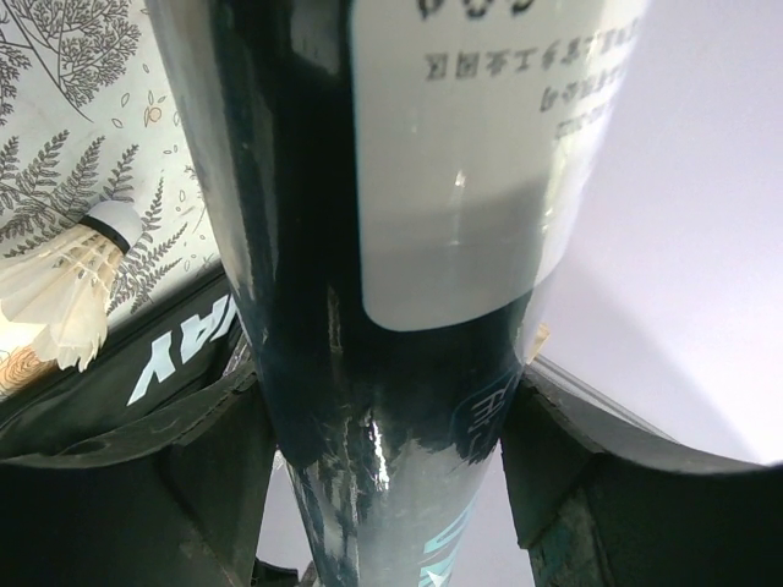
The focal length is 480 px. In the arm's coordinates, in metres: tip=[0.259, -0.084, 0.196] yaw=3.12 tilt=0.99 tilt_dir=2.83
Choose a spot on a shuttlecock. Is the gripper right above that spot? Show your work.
Shuttlecock: at (55, 286)
Where the gripper would land: (17, 111)
Error right in the image ≈ -0.045 m, ignoring height (the point only appears right of the landing spot because of the viewpoint)
Error up in the image ≈ -0.043 m
Image right, in the arm's axes = (cos(yaw), sin(yaw)) = (cos(3.12), sin(3.12)) = (-1.000, 0.022)
Image up, in the arm's axes = (-sin(yaw), cos(yaw)) = (-0.022, -1.000)
Move = error right * image right + error up * image up = -0.045 * (-1.000, 0.022) + (-0.043) * (-0.022, -1.000) = (0.046, 0.042) m
Target = tip + move = (0.259, -0.084) + (0.046, 0.042) = (0.305, -0.042) m
Distance to move = sqrt(0.046^2 + 0.042^2) = 0.062 m
Lined up (within 0.02 m)? 0.062 >= 0.02, so no
